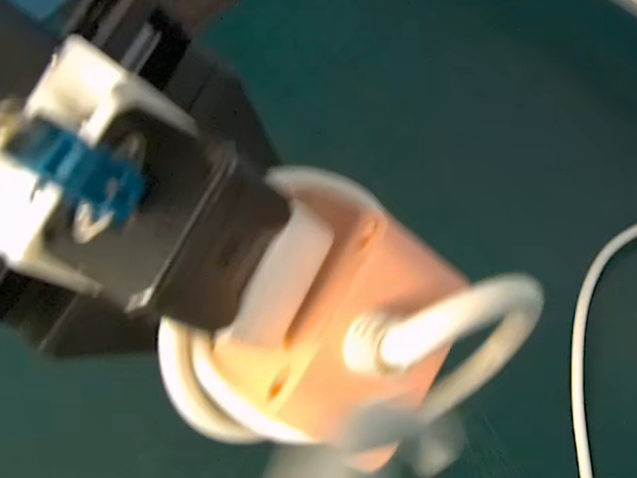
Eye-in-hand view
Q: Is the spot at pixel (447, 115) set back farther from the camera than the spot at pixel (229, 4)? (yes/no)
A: no
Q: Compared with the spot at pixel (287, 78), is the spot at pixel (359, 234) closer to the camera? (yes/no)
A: yes
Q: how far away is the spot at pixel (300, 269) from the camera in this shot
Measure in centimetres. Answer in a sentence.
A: The spot at pixel (300, 269) sits 14.9 cm from the camera.
